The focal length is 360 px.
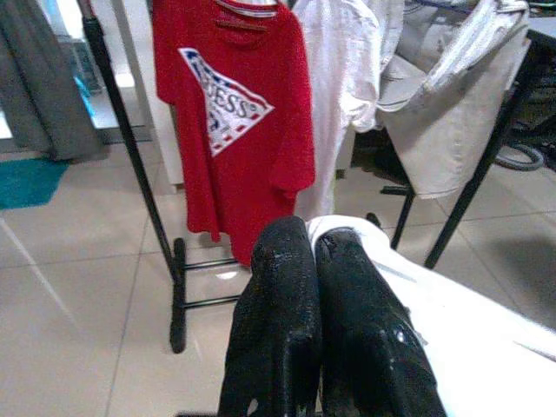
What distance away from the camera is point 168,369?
2.815ft

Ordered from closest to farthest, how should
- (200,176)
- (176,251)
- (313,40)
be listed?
(313,40)
(200,176)
(176,251)

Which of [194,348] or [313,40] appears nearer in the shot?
[313,40]

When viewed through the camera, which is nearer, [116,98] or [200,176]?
[116,98]

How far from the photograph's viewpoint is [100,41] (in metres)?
0.56

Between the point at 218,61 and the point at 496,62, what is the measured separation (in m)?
0.50

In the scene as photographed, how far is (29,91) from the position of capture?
122.6cm

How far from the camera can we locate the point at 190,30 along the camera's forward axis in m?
0.62

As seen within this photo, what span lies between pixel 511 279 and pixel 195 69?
1037mm

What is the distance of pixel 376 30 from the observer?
0.53 metres

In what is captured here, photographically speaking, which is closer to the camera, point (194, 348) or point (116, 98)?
point (116, 98)

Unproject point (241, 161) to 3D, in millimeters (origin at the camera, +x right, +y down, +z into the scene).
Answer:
(-80, -97, 714)

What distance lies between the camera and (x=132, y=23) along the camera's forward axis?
95.3cm

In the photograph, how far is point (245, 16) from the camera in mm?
551

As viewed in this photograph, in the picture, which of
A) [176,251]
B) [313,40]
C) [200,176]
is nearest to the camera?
[313,40]

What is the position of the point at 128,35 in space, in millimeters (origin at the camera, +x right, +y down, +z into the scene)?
(-457, -519, 1044)

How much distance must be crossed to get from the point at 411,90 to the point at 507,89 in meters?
0.18

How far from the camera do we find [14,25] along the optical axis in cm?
108.2

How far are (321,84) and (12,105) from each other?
1.19 meters

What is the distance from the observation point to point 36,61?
115.6cm

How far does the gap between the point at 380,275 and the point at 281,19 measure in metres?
0.54

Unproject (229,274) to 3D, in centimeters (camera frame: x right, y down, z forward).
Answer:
(-15.7, 19.5, 106.7)

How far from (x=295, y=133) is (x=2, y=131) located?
1.50 m
